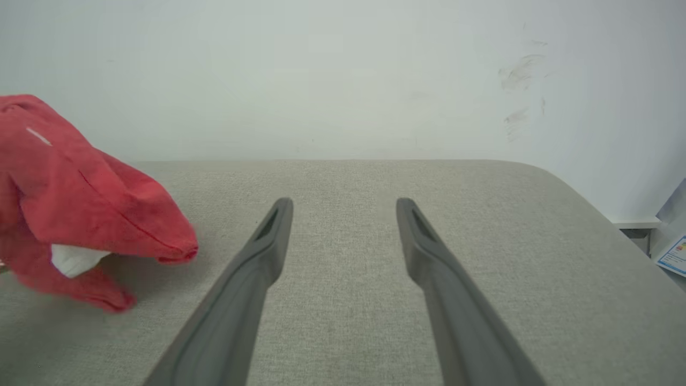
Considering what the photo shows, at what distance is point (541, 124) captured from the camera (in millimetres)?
548

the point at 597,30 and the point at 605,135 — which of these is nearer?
the point at 597,30

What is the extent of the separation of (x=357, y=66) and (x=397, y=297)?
0.437m

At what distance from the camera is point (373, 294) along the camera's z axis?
0.224 m

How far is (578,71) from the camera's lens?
486mm

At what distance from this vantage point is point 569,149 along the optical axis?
573 millimetres

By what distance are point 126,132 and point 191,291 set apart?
57.7 centimetres

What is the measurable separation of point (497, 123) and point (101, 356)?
0.687 m

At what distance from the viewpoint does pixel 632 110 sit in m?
0.516

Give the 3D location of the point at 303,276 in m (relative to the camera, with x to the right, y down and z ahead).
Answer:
(-0.035, 0.080, 0.238)

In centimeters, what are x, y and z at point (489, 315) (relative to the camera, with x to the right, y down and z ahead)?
(3.5, 3.0, 6.0)

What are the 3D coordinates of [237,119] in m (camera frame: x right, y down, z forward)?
(-0.230, -0.154, 0.576)

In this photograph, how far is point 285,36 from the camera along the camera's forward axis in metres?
0.481

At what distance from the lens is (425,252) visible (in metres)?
0.078

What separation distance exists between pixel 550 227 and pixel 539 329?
0.143m

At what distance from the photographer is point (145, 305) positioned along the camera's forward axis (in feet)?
0.715

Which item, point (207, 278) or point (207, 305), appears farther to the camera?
point (207, 278)

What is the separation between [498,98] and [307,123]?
397mm

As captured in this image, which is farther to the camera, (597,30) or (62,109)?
(62,109)

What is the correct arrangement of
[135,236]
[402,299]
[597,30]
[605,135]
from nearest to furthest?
[135,236] → [402,299] → [597,30] → [605,135]

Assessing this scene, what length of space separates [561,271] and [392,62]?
16.80 inches

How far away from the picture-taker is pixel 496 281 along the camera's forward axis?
0.768 feet

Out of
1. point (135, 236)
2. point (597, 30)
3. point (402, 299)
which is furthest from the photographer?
point (597, 30)
